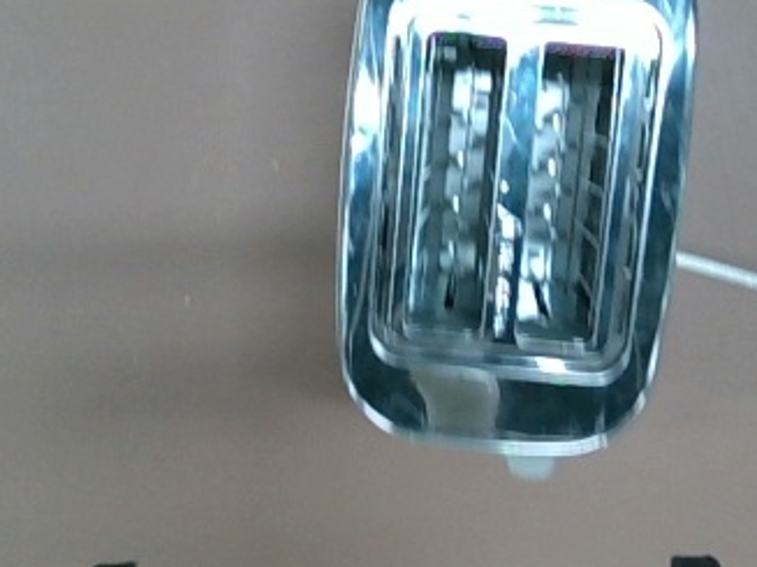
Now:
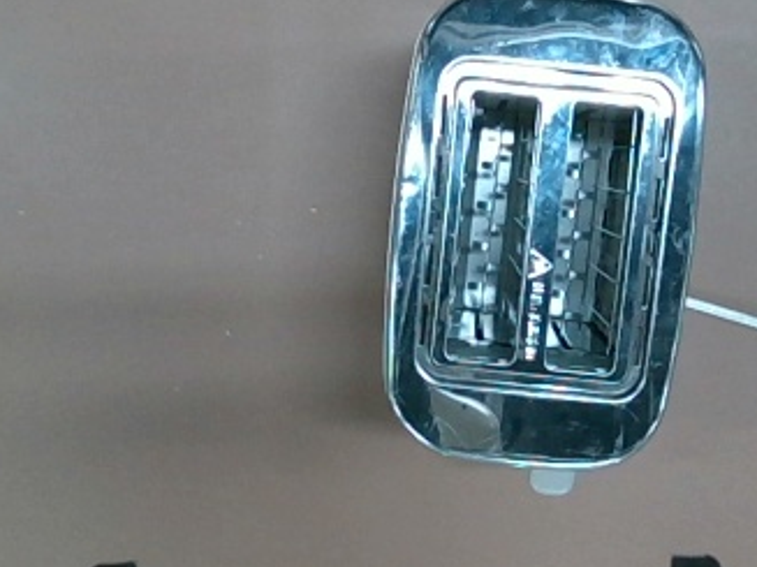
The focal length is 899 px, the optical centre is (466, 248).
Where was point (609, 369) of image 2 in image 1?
[589, 340]
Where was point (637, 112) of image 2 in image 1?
[619, 51]
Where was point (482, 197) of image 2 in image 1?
[455, 149]
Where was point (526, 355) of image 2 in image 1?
[495, 328]
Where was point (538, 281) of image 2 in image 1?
[507, 244]
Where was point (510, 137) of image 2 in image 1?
[486, 81]
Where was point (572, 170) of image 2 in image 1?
[553, 116]
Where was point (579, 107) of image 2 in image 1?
[552, 47]
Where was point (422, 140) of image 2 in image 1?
[372, 85]
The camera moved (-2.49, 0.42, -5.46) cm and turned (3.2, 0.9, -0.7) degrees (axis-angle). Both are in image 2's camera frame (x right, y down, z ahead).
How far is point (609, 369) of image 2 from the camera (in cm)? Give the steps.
Match in image 1: (589, 340)
Lens distortion: small
Without the rotation = (589, 340) rotated by (-3.2, -0.9, 0.7) degrees = (574, 392)
Shift in x = 574 − 609 = -35 px
Pixels from centre = 574 − 466 = 108 px
Depth = (focal length × move right − pixels from centre × move ahead) / shift = (899 × (-2.49) − 108 × (-5.46)) / (-35) = (-2238.51 − (-589.68)) / (-35) = -1648.83 / (-35) = 47.1 cm
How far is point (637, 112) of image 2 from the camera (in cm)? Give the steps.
Match in image 1: (619, 51)
Lens distortion: small
Without the rotation = (619, 51) rotated by (-3.2, -0.9, 0.7) degrees = (605, 105)
Shift in x = 605 − 637 = -32 px
Pixels from centre = 605 − 466 = 139 px
Depth = (focal length × move right − pixels from centre × move ahead) / shift = (899 × (-2.49) − 139 × (-5.46)) / (-32) = (-2238.51 − (-758.94)) / (-32) = -1479.57 / (-32) = 46.2 cm
